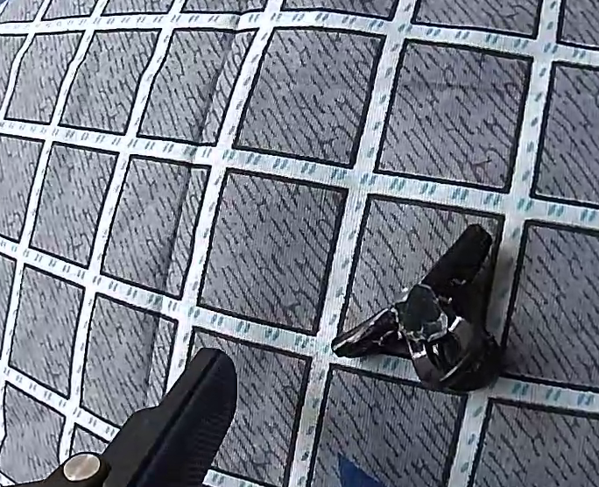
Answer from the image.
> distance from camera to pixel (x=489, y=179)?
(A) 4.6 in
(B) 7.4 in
A
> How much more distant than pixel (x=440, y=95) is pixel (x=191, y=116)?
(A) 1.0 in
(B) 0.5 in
A
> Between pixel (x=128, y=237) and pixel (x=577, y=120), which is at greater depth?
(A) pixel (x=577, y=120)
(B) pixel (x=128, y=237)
B
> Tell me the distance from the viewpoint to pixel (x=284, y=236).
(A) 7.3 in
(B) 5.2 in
B
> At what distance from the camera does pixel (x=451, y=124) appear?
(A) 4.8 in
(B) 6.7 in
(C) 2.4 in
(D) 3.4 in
A
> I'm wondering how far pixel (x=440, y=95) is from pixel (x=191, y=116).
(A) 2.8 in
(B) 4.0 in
A
